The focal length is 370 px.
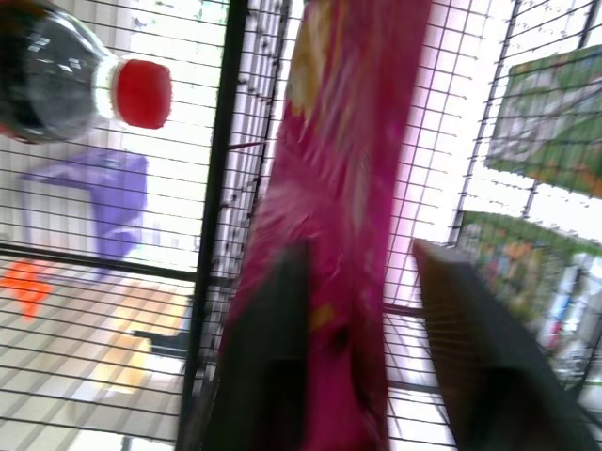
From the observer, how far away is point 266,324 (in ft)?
0.227

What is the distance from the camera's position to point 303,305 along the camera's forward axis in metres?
0.072

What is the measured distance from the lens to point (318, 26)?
12.7 centimetres

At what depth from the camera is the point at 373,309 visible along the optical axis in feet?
0.251

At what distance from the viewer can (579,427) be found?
60 millimetres

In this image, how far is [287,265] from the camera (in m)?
0.080

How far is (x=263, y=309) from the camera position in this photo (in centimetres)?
7.1

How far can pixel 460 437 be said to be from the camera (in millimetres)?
72

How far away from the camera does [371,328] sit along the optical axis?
74mm
